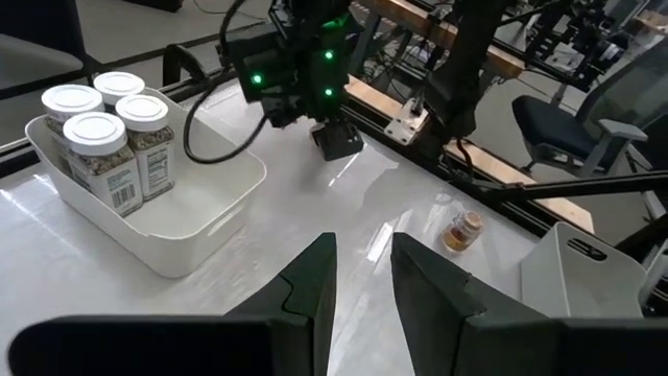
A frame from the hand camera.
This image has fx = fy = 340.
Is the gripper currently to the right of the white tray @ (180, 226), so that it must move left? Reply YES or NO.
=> YES
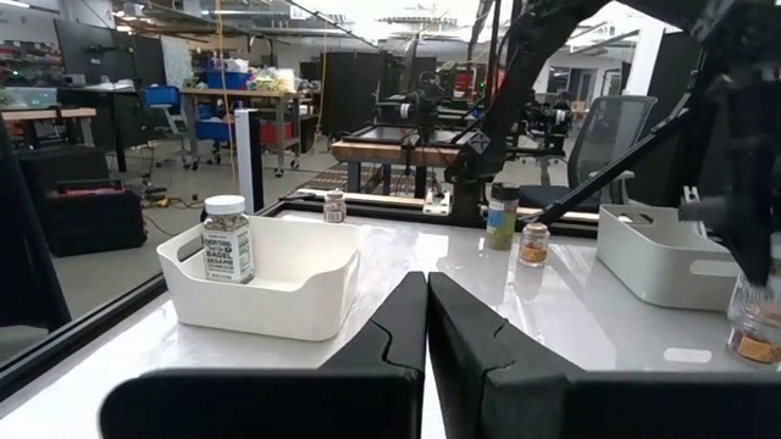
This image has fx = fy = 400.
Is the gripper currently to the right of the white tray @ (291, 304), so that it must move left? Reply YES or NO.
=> YES
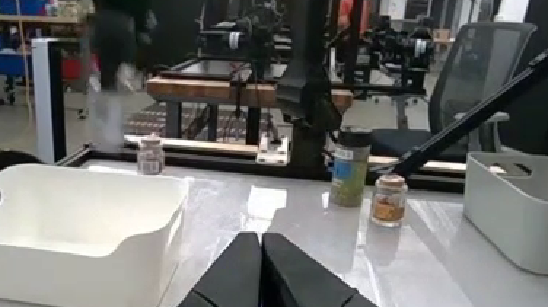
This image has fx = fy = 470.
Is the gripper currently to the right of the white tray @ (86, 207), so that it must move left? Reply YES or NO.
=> YES
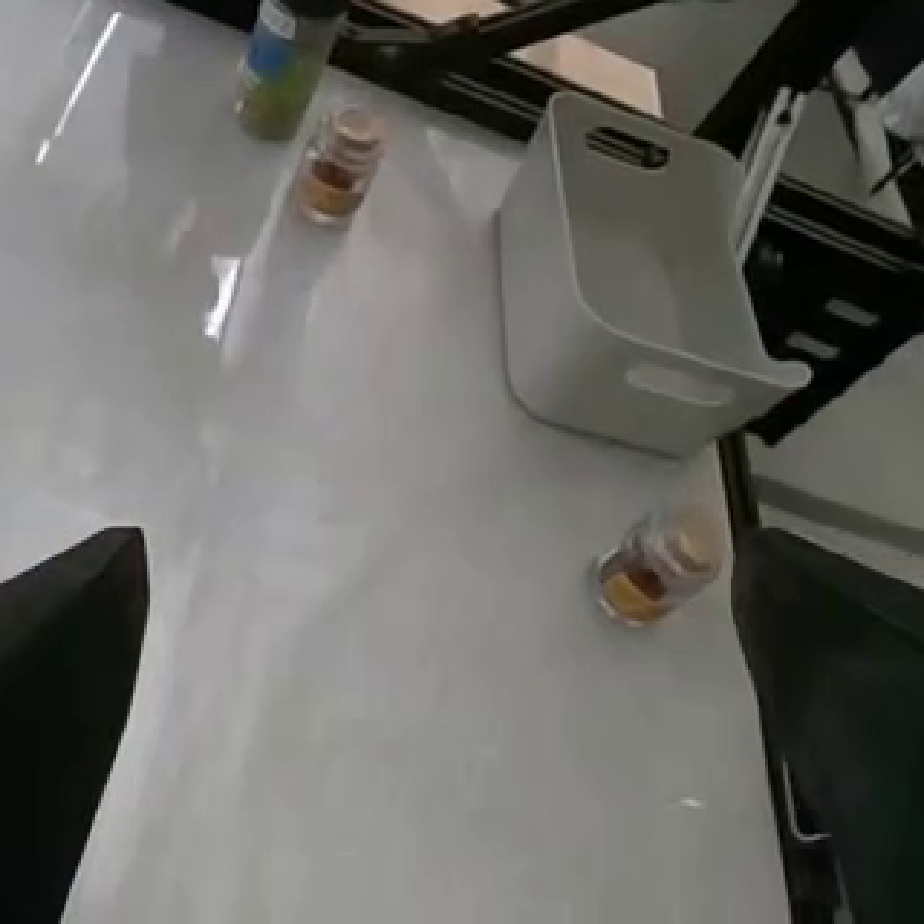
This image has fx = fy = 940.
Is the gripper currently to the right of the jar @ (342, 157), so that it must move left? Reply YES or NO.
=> YES
